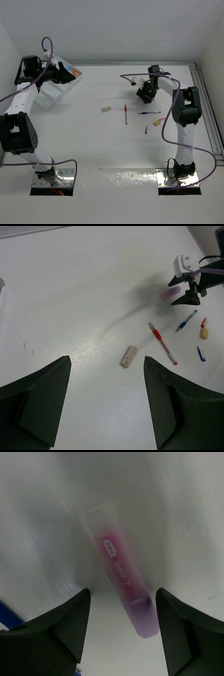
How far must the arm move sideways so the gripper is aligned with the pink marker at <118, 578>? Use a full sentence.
The arm's lateral step to align the jaws with the pink marker at <118, 578> is 0.2 centimetres to the left.

